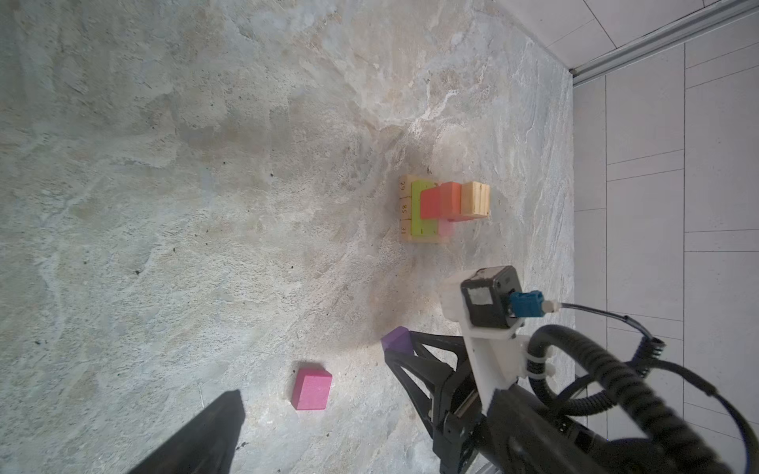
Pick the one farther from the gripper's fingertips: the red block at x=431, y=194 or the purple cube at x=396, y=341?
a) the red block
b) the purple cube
a
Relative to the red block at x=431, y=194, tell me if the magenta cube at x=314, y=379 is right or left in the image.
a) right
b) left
b
